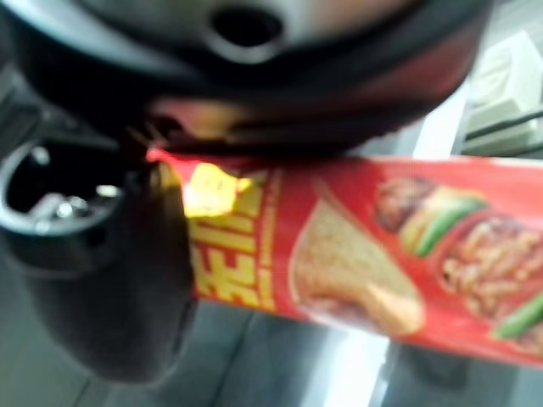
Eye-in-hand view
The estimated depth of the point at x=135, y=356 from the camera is 3.1 in.
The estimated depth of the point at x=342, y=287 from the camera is 3.0 in.
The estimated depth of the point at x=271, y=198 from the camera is 3.0 in.
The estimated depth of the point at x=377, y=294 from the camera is 3.0 in.
